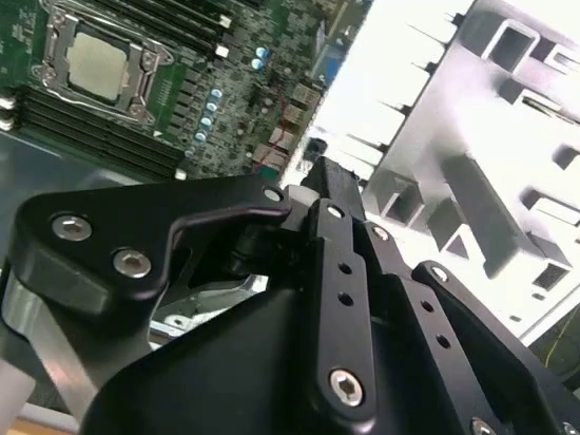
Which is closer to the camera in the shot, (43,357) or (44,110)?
(43,357)

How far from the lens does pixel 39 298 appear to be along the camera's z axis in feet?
0.241

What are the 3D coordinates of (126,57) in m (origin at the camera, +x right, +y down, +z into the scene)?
(-0.126, -0.123, 0.319)

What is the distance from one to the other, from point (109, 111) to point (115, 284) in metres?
0.319

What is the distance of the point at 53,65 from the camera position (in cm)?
33.0

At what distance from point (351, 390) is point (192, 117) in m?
0.317

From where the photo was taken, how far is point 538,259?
255 millimetres

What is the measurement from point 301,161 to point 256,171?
0.585 ft

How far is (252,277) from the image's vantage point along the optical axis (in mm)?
125

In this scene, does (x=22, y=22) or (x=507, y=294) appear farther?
(x=507, y=294)

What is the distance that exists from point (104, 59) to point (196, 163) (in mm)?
108

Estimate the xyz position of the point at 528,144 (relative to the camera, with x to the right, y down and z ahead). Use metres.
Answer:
(0.209, -0.064, 0.355)

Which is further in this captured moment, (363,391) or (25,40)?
(25,40)

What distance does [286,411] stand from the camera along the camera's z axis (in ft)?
0.217

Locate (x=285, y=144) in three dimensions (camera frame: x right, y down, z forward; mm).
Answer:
(-4, -58, 327)

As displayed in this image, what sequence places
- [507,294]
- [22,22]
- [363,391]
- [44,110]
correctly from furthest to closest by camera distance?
[507,294], [44,110], [22,22], [363,391]

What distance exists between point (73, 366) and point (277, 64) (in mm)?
291

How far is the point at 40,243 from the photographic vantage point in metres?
0.070

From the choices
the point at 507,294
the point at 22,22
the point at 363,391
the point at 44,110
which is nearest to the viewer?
the point at 363,391

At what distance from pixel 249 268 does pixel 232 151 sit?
0.871 ft

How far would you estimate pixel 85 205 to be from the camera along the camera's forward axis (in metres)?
0.082

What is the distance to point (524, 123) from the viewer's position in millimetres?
346

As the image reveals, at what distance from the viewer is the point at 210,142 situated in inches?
14.23
